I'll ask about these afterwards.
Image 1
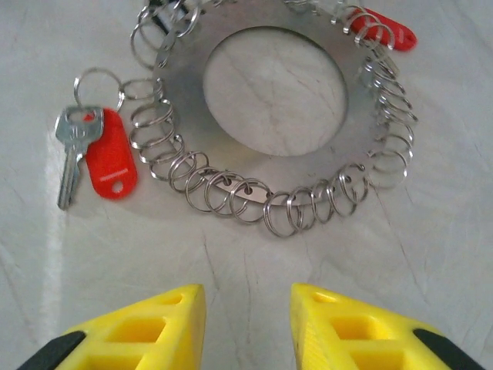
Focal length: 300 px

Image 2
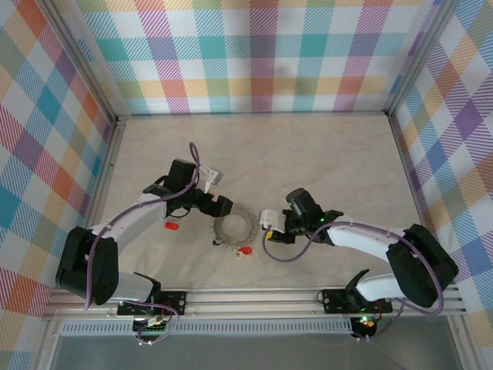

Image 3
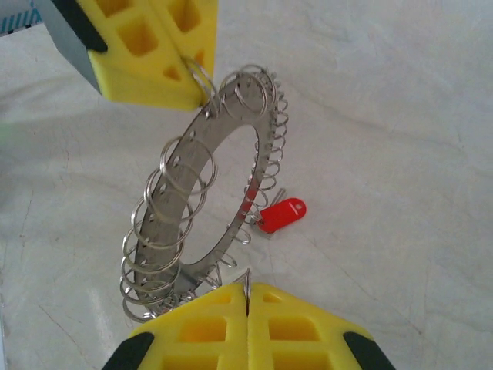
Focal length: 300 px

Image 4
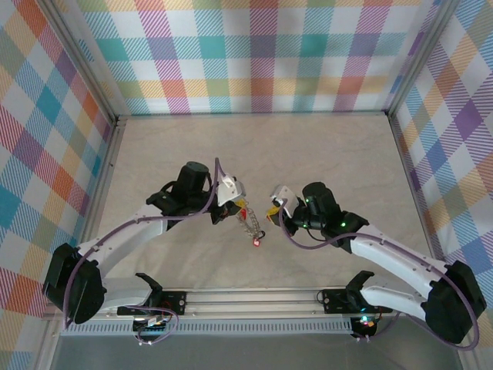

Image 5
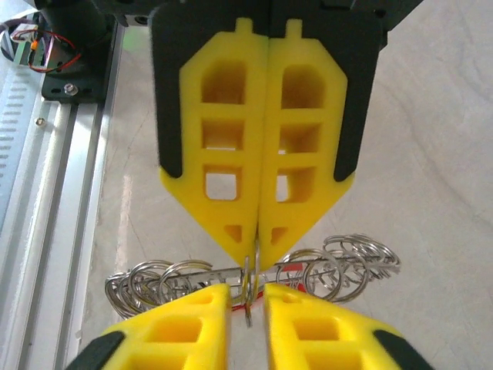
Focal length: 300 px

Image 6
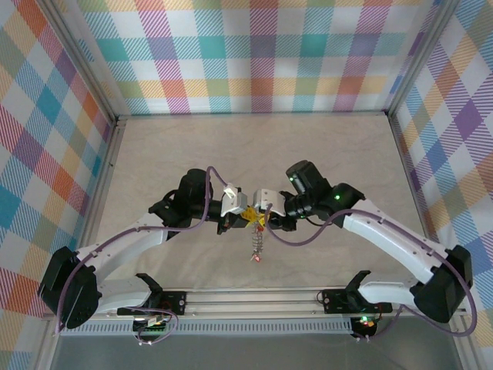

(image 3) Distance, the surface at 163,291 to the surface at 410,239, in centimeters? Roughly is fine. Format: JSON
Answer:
{"estimate_cm": 21}
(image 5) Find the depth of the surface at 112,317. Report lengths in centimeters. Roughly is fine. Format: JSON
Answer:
{"estimate_cm": 27}
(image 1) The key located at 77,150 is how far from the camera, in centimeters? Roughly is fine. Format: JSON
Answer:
{"estimate_cm": 15}
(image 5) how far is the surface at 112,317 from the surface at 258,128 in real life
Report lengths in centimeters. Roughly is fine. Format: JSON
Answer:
{"estimate_cm": 26}
